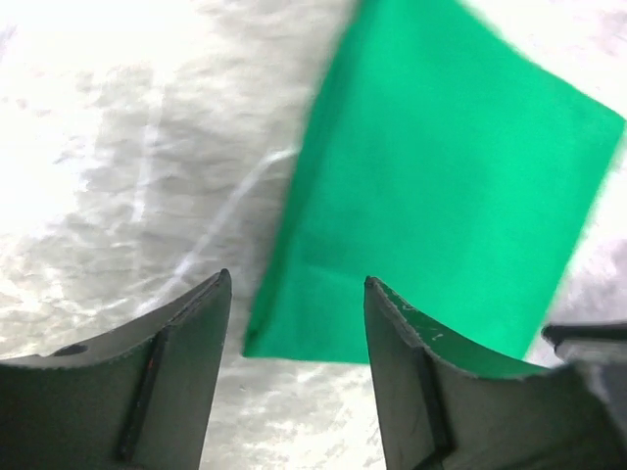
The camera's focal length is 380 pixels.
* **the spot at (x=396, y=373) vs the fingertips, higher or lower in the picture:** lower
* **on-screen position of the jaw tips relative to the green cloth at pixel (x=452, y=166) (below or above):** below
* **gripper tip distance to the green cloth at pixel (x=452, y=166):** 0.146 m
